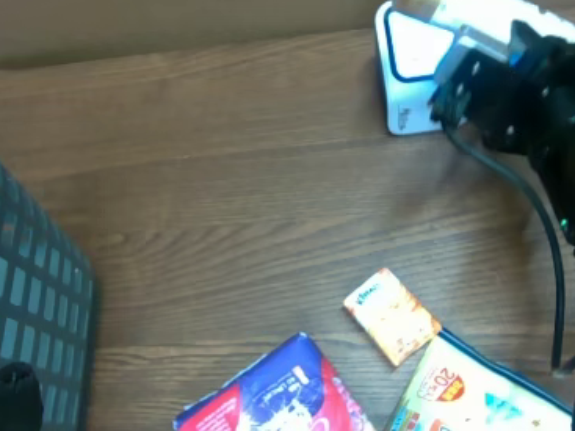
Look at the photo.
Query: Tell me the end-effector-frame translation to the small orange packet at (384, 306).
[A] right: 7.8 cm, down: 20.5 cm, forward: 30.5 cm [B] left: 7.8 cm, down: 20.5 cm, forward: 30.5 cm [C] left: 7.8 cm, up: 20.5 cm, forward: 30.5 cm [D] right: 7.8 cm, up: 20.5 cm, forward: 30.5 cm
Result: A
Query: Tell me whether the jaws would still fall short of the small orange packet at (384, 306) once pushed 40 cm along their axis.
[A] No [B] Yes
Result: A
